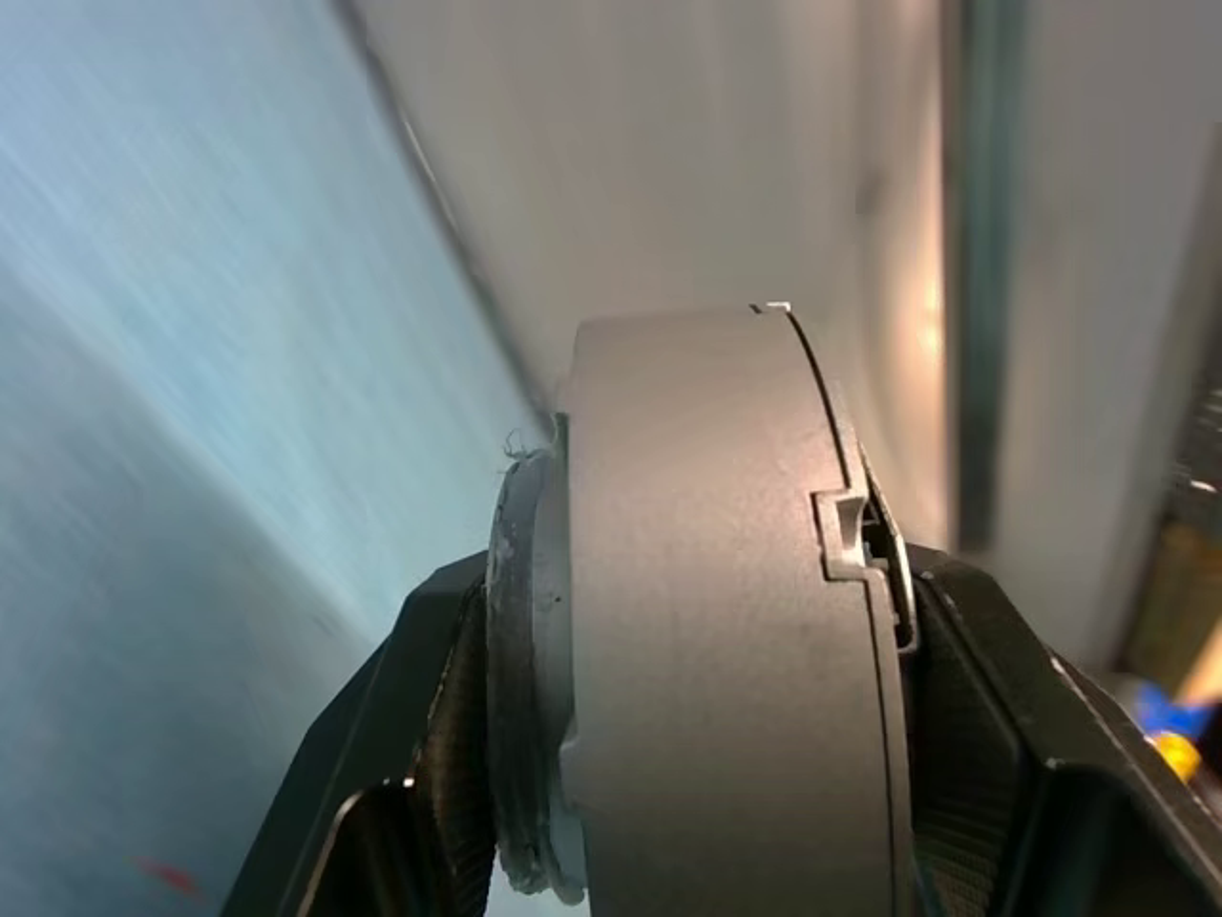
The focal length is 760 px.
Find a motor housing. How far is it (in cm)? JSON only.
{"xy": [707, 631], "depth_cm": 6.6}
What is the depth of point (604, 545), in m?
0.07
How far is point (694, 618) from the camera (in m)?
0.07
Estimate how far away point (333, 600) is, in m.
0.16
